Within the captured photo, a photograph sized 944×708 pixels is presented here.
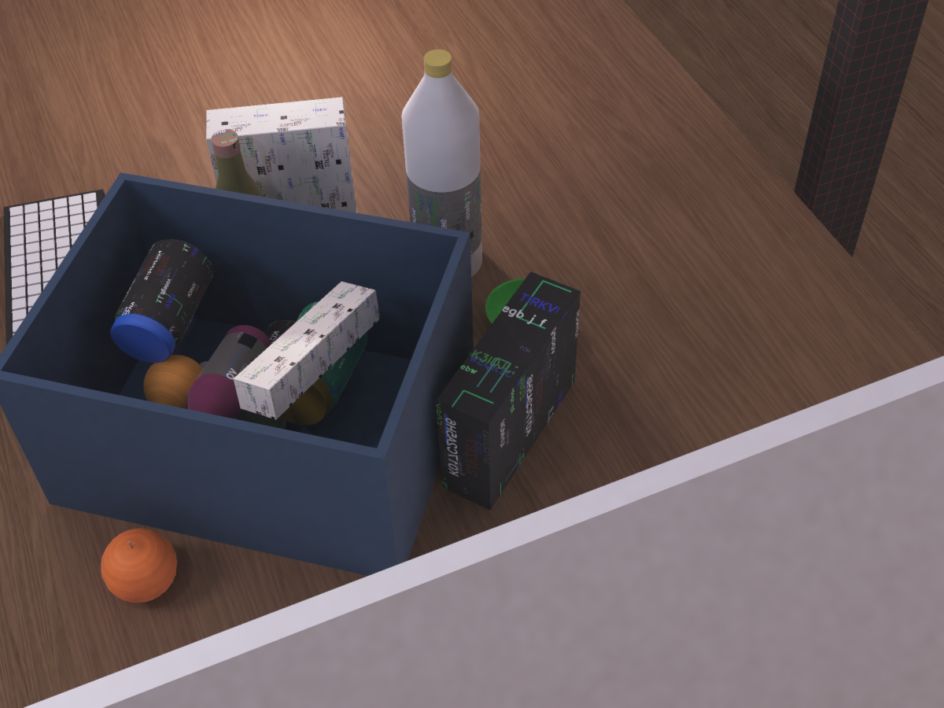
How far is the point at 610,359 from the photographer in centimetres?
149.5

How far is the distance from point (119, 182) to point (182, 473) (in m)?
0.348

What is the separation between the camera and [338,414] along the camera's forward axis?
1447 millimetres

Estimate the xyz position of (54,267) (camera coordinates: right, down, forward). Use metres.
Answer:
(-0.525, -0.108, 1.589)

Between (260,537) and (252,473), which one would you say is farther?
(260,537)

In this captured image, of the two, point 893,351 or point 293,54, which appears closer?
point 893,351

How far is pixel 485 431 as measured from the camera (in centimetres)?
125.6

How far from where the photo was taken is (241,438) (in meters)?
1.176

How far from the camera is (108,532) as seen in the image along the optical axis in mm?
1354

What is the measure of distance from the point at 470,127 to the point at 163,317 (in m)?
0.397

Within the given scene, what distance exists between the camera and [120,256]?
4.636ft

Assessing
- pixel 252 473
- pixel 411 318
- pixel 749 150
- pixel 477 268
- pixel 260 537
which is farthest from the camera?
pixel 749 150

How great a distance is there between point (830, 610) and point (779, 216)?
633mm

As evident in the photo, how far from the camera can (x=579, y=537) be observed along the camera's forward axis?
0.873 m

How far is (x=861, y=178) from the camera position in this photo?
2506 millimetres

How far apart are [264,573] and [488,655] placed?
0.435 meters

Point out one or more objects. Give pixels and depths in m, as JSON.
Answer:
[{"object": "jar", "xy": [161, 300], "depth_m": 1.326}, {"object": "box", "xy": [507, 389], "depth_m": 1.268}]

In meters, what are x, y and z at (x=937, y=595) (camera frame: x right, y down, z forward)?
(0.467, 0.243, 1.268)
